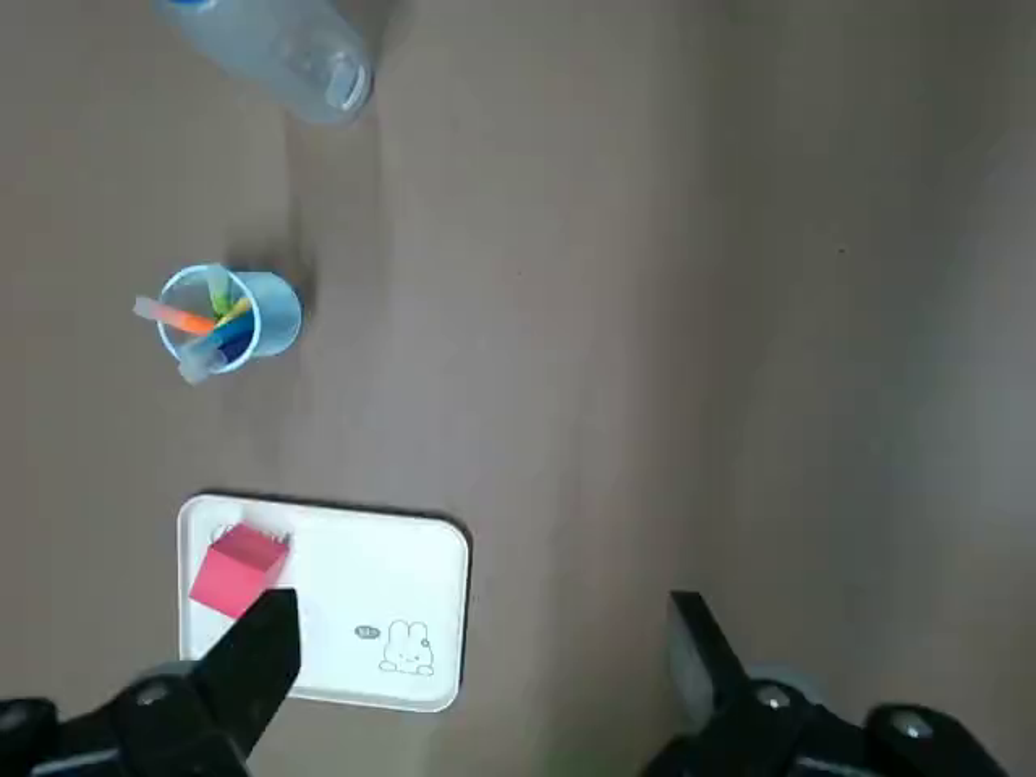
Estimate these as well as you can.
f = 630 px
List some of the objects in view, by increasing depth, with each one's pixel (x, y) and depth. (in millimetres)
- clear plastic bottle: [303, 52]; 451 mm
- light blue cup: [275, 308]; 570 mm
- pink block: [237, 568]; 606 mm
- white rectangular tray: [382, 598]; 663 mm

